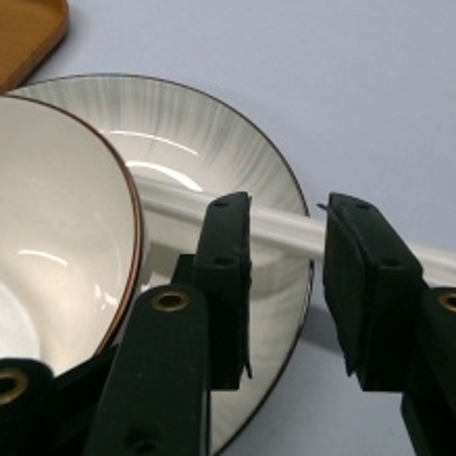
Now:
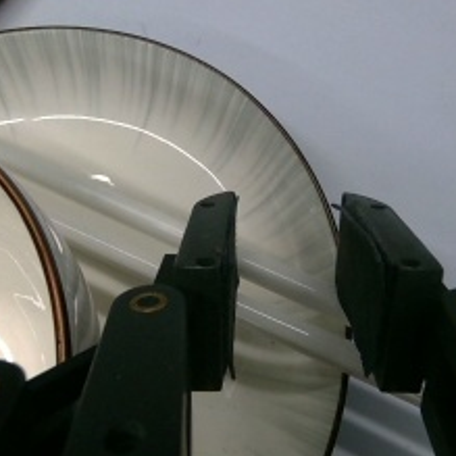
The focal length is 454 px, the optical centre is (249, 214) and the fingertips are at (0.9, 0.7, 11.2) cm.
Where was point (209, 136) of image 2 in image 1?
[201, 142]
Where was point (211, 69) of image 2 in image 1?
[204, 95]
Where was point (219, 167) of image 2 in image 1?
[210, 163]
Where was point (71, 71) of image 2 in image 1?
[99, 104]
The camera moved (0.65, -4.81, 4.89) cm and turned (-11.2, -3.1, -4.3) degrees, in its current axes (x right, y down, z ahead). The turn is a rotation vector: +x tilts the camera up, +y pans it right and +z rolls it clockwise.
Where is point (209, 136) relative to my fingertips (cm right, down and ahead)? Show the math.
In image 1: (201, 142)
Lens distortion: small
With the camera's turn undone = (201, 142) rotated by (11.2, 3.1, 4.3) degrees = (233, 45)
Parallax in y = 45 − 136 = -91 px
Pixels from centre = 45 − 214 = -169 px
Depth = (focal length × move down − pixels from centre × move ahead) ÷ parallax = (454 × (-4.81) − (-169) × 4.89) ÷ (-91) = (-2183.74 − (-826.41)) ÷ (-91) = -1357.33 ÷ (-91) = 14.9 cm
Right of the camera = (x − centre x) × depth ÷ focal length = (209 − 249) × 14.9 ÷ 454 = -1.3 cm
Down from the camera = (y − centre y) × depth ÷ focal length = (136 − 214) × 14.9 ÷ 454 = -2.6 cm
From the fingertips = (right, down, depth) − fingertips = (-1.3, -2.6, 14.9) − (0.9, 0.7, 11.2) = (-2.2, -3.3, 3.7) cm
Between the fingers? no
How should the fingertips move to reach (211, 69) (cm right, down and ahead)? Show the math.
In image 1: (204, 95)
Lens distortion: small
With the camera's turn undone = (204, 95) rotated by (11.2, 3.1, 4.3) degrees = (239, -8)
Parallax in y = -8 − 69 = -77 px
Pixels from centre = -8 − 214 = -222 px
Depth = (focal length × move down − pixels from centre × move ahead) ÷ parallax = (454 × (-4.81) − (-222) × 4.89) ÷ (-77) = (-2183.74 − (-1085.58)) ÷ (-77) = -1098.16 ÷ (-77) = 14.3 cm
Right of the camera = (x − centre x) × depth ÷ focal length = (211 − 249) × 14.3 ÷ 454 = -1.2 cm
Down from the camera = (y − centre y) × depth ÷ focal length = (69 − 214) × 14.3 ÷ 454 = -4.6 cm
From the fingertips = (right, down, depth) − fingertips = (-1.2, -4.6, 14.3) − (0.9, 0.7, 11.2) = (-2.1, -5.3, 3.1) cm
Between the fingers? no
